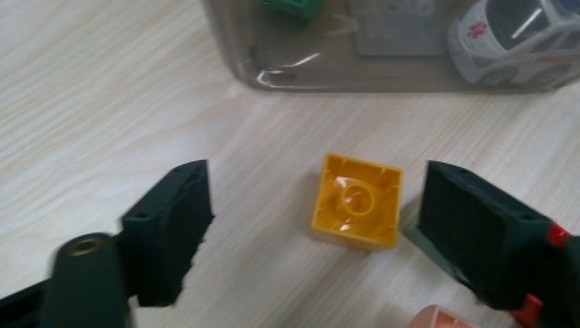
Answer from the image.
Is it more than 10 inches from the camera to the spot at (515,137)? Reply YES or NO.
NO
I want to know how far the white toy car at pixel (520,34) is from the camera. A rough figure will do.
Roughly 14 centimetres
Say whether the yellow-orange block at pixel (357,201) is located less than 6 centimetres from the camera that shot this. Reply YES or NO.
NO
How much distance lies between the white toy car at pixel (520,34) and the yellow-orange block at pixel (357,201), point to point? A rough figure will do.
Roughly 11 centimetres
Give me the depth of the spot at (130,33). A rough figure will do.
Roughly 17 centimetres
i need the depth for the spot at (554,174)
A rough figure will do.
Roughly 15 centimetres
